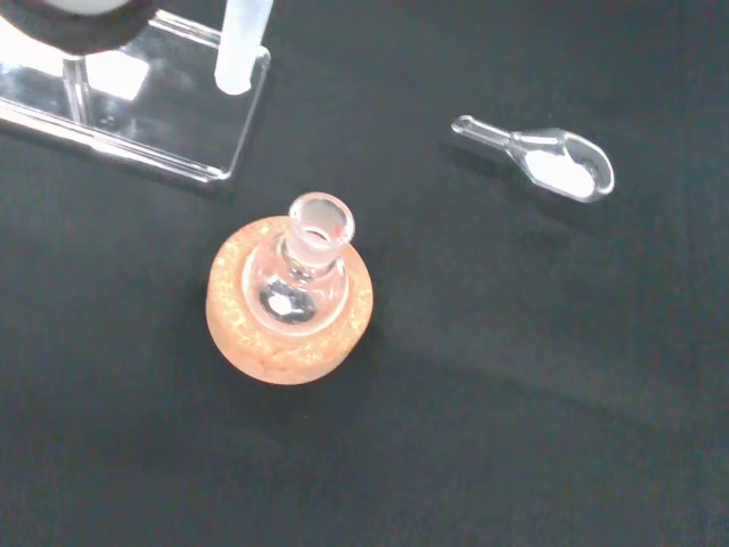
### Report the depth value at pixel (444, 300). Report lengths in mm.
Around 383 mm.

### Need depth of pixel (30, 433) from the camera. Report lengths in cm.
29.7 cm from the camera.

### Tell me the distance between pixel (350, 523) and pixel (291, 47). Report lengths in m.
roughly 0.278 m

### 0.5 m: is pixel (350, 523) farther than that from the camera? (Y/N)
N

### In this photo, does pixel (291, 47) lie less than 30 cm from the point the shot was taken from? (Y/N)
N

